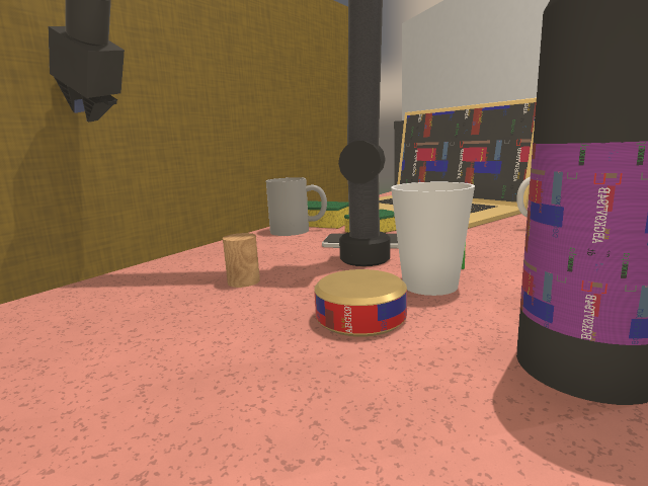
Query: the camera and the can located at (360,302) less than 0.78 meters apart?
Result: yes
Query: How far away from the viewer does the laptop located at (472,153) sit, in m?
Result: 0.911
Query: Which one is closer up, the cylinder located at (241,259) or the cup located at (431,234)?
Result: cup
